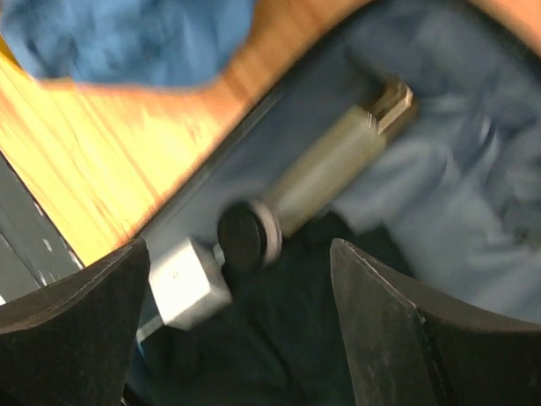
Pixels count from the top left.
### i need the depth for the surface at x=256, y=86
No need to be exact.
The camera is 0.39m from the surface at x=256, y=86.

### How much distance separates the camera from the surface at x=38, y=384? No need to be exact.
Around 0.07m.

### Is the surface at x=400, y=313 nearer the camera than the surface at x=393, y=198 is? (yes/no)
yes

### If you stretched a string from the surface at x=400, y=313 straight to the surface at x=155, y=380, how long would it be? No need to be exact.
Roughly 0.33m.

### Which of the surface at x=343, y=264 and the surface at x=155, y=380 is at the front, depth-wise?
The surface at x=343, y=264 sits closer.

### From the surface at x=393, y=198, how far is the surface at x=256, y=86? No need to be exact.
About 0.17m apart.

